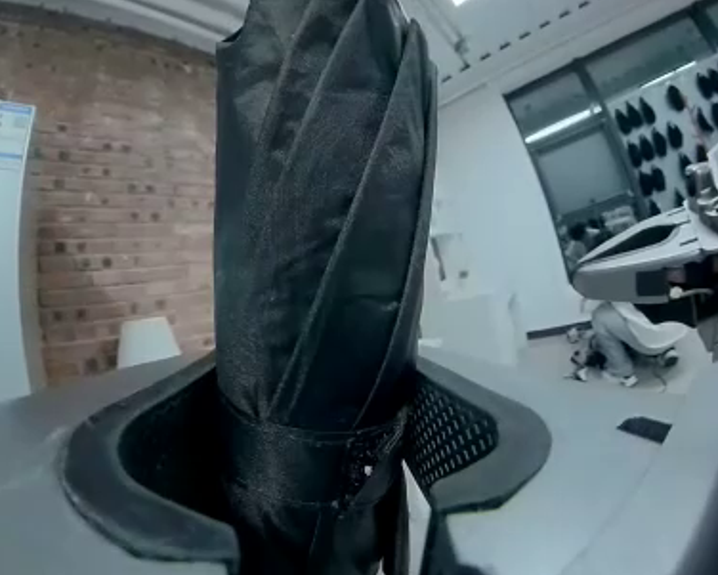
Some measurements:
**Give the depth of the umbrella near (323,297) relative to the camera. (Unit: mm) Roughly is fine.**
Approximately 78 millimetres.

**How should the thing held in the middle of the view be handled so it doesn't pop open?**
Grip the folded black umbrella gently around its middle and keep its strap fastened.

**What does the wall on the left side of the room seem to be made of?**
It seems to be made of reddish-brown bricks.

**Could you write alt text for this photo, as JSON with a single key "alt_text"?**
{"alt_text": "A folded black umbrella seen up close between dark gripper fingers, with a bright room behind it."}

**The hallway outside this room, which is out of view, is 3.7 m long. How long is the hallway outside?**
3.7 m

